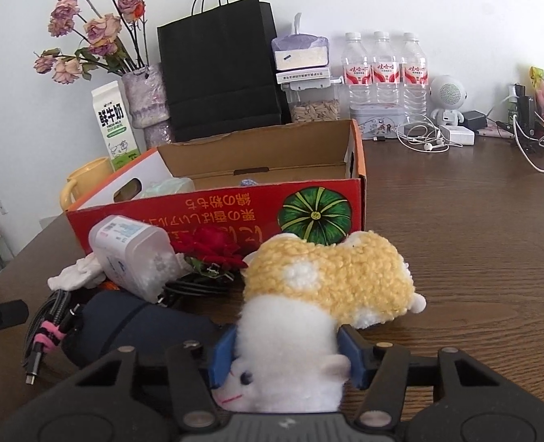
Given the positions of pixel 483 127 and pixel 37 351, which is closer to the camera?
pixel 37 351

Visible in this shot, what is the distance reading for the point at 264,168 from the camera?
1.511 ft

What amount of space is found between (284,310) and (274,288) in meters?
0.013

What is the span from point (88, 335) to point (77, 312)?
0.91 inches

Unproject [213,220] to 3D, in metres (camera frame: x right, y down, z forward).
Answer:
(-0.050, -0.001, 0.256)

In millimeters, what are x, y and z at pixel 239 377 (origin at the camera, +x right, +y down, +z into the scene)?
(-13, 58, 102)

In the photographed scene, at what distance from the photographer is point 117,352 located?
7.9 cm

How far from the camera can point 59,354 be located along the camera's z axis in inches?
7.87

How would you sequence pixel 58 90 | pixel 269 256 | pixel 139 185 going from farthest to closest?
1. pixel 58 90
2. pixel 139 185
3. pixel 269 256

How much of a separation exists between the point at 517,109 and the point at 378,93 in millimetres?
345

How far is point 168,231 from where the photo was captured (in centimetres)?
27.2

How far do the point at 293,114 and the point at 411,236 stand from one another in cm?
40.8

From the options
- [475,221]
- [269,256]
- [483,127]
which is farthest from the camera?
[483,127]

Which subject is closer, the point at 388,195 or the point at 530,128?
the point at 388,195

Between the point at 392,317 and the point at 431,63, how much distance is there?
648 mm

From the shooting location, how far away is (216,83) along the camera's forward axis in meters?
0.585

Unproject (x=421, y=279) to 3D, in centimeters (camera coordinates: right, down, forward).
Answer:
(11.5, 4.3, 20.9)

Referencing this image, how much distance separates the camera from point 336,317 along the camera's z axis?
0.127 meters

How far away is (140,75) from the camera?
0.591 m

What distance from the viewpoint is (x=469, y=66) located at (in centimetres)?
52.0

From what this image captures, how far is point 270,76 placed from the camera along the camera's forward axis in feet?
1.799

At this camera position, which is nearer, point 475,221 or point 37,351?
point 37,351

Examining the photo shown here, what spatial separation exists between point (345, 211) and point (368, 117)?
0.380 meters
